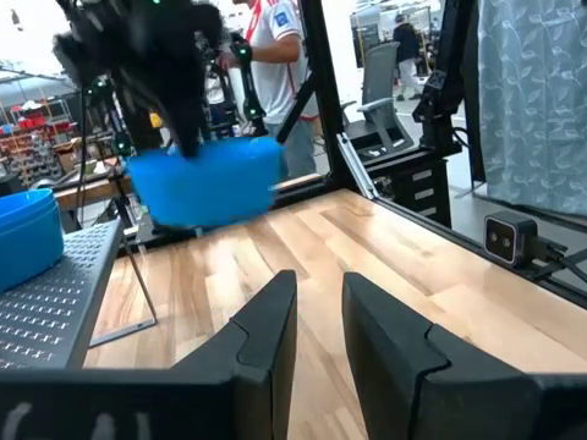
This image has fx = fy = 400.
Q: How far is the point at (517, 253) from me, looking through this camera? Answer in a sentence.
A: The range from the camera to the point at (517, 253) is 42.1 centimetres.
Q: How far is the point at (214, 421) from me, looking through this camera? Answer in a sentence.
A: The range from the camera to the point at (214, 421) is 3.5 centimetres.
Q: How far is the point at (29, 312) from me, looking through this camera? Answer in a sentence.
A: The range from the camera to the point at (29, 312) is 27.0 centimetres.
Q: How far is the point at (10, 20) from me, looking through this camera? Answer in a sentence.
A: The range from the camera to the point at (10, 20) is 337.3 centimetres.
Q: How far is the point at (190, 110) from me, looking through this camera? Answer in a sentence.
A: The range from the camera to the point at (190, 110) is 34.0 centimetres.
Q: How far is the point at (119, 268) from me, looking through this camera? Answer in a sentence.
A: The range from the camera to the point at (119, 268) is 70.4 centimetres.
